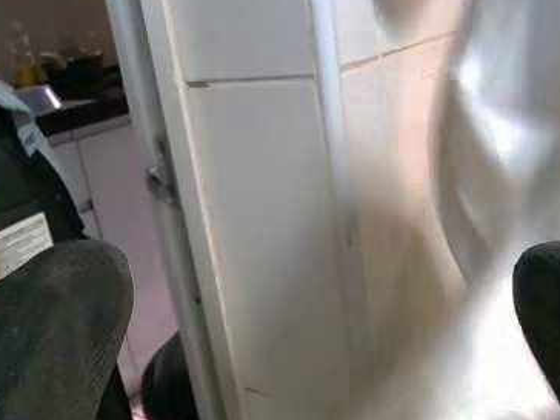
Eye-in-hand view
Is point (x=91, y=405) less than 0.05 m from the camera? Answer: No
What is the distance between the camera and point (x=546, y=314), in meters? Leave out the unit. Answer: 0.094
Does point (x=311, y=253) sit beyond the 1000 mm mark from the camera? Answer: No
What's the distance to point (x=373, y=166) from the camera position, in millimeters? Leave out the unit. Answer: 468
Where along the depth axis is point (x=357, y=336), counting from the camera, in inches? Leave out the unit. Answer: 19.1
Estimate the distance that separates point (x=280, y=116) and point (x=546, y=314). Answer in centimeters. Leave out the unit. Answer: 36.6
